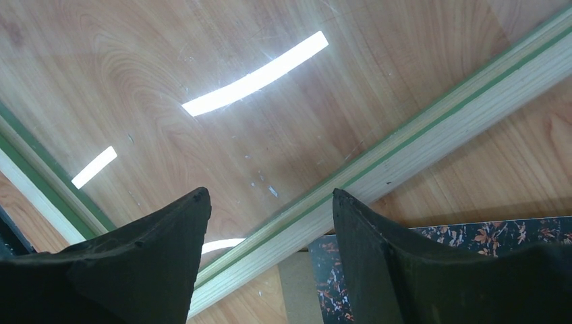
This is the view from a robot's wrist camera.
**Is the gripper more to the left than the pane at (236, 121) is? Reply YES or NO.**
NO

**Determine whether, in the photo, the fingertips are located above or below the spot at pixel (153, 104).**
below

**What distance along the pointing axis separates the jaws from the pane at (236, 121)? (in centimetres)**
approx. 4.7 cm

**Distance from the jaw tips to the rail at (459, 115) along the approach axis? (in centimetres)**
approx. 1.7 cm

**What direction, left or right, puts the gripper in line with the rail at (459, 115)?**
right

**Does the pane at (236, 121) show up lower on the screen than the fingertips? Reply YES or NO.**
NO

